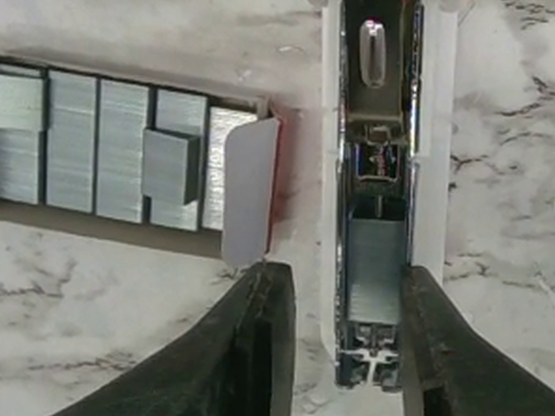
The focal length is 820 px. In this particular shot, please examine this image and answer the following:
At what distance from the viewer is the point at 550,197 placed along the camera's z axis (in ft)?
0.617

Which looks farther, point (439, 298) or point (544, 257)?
point (544, 257)

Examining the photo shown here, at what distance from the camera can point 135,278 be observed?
8.67 inches

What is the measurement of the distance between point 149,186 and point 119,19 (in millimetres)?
40

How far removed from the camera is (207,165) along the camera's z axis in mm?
195

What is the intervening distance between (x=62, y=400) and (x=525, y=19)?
0.163m

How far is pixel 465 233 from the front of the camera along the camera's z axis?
0.642 ft

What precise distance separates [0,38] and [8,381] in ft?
0.319

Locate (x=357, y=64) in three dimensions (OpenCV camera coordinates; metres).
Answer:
(0.013, -0.022, 0.125)

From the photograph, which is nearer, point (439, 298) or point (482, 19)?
point (439, 298)

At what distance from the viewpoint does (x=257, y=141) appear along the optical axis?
180mm

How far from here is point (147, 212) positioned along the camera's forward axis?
8.07 inches

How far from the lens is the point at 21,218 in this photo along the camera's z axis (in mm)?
211

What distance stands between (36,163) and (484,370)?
14.3cm

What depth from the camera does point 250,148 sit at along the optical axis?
7.06 inches

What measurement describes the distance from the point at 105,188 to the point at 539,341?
0.114 m

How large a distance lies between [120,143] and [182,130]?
0.052 feet

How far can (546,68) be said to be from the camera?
0.178 meters

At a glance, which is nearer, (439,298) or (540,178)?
(439,298)

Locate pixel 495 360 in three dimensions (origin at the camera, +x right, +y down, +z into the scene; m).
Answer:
(0.026, 0.018, 0.095)

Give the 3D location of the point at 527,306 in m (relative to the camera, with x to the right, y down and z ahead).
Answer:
(0.063, 0.025, 0.199)
